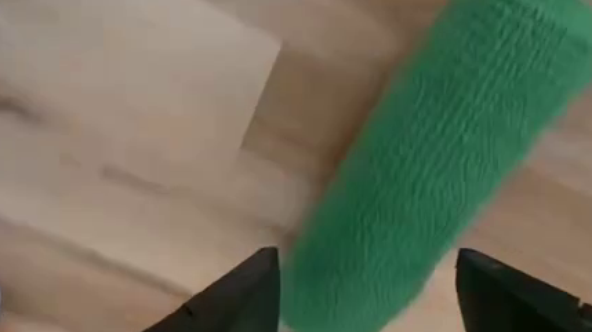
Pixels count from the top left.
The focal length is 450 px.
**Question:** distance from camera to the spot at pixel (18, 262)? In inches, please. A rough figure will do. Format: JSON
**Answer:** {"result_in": 6}

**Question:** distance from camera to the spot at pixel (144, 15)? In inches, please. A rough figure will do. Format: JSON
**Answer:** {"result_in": 5}

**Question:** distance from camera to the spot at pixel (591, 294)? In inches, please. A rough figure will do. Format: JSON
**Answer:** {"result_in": 5}

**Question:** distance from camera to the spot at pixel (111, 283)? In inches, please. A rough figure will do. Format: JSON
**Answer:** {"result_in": 6}

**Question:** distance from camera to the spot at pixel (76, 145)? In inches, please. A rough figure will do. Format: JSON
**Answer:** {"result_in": 5}

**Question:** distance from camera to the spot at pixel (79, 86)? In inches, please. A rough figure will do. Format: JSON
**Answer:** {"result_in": 5}

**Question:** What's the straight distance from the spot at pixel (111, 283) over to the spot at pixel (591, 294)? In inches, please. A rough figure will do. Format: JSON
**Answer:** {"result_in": 6}

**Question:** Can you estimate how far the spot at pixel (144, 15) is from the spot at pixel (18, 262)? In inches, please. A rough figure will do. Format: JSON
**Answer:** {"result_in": 4}

